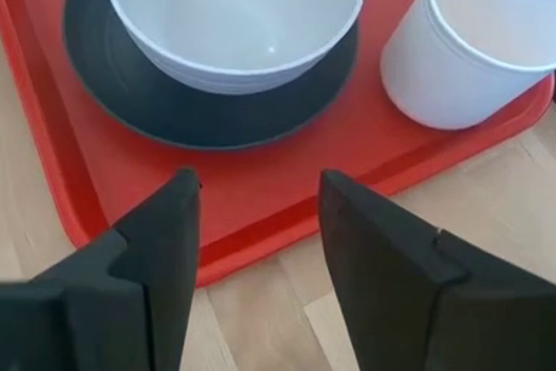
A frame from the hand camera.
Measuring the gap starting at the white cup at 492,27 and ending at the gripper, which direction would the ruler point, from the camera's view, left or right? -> Left.
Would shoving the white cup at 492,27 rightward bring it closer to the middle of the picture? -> No.
